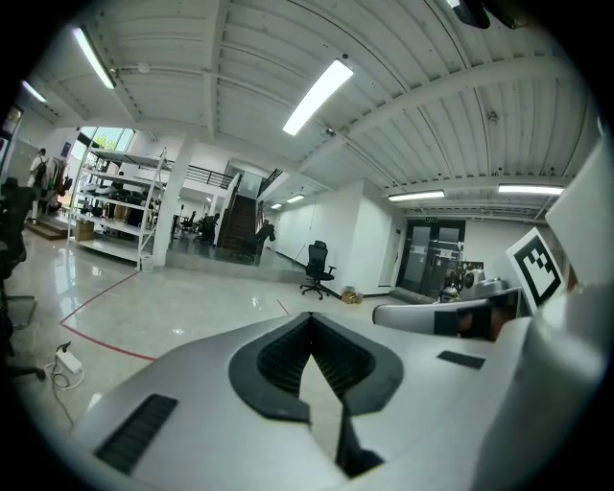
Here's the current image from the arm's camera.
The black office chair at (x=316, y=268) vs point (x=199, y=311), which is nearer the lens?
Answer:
Should be point (x=199, y=311).
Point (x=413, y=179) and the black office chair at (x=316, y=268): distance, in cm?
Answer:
Straight line: 282.3cm.
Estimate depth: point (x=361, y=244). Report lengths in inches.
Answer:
Its depth is about 121.5in.
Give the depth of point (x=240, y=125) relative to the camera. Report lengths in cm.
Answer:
Approximately 201.1cm.
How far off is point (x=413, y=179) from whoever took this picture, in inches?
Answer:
96.7in, roughly.
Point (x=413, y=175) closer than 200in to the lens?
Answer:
Yep.
